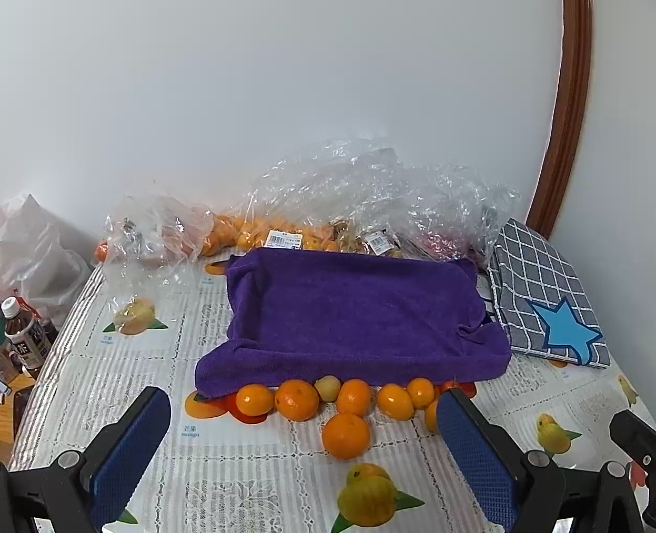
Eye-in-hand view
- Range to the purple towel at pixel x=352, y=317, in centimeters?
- approx. 41.6 centimeters
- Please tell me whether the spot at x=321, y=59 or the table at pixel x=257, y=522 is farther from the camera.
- the spot at x=321, y=59
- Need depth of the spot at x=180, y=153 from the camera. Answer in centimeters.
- approx. 51.1 centimeters
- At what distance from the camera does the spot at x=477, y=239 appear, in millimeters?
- approx. 523 millimeters
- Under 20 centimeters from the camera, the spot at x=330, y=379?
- no
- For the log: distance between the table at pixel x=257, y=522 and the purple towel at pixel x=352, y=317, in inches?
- approx. 10.8 inches
